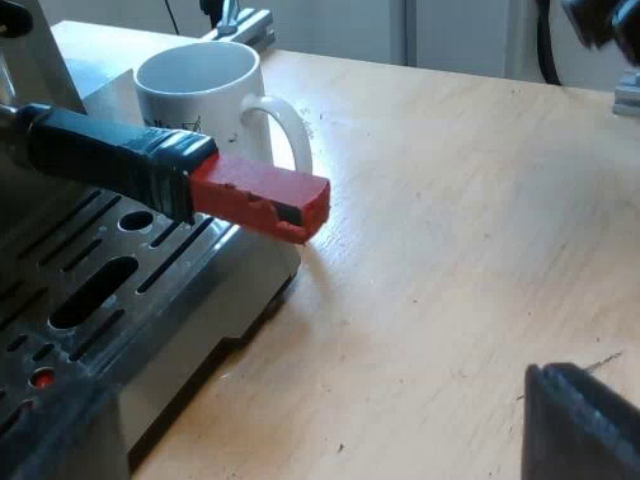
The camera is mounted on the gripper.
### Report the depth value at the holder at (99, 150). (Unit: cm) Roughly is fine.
roughly 29 cm

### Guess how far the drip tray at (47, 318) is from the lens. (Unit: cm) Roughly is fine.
roughly 36 cm

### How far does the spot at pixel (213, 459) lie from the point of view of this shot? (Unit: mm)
roughly 355 mm

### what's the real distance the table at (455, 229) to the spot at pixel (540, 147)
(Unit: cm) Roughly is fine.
roughly 12 cm

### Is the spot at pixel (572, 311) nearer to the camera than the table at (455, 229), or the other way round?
the spot at pixel (572, 311)

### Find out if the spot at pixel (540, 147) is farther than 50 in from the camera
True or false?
false

